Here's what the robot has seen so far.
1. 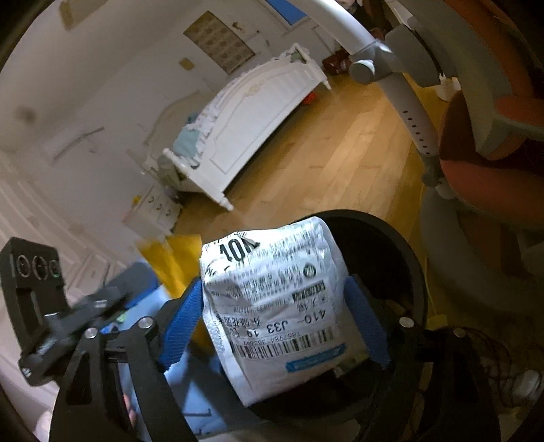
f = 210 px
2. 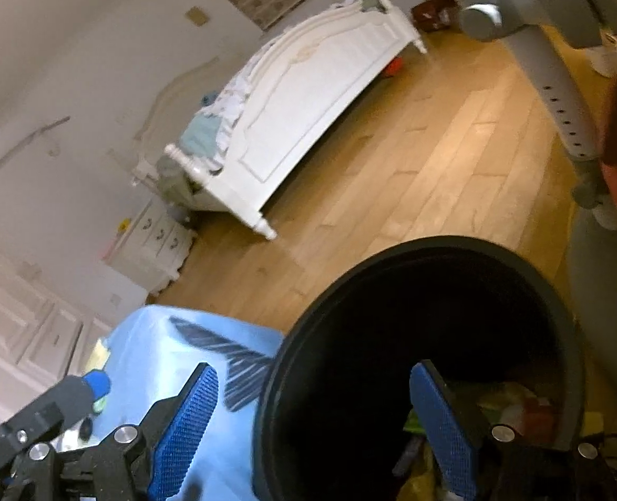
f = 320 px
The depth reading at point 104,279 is 2.51m.
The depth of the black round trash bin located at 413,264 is 0.31m.
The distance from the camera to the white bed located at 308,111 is 1.75m.
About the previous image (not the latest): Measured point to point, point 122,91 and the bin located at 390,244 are 4.20m apart.
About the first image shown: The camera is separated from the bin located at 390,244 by 0.22m.
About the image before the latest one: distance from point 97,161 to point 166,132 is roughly 1.29m
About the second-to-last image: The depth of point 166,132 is 2.99m.
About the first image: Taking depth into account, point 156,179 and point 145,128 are 0.95m apart.
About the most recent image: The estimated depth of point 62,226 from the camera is 2.35m.
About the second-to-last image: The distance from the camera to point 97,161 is 2.24m.
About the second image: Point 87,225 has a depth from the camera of 2.56m.
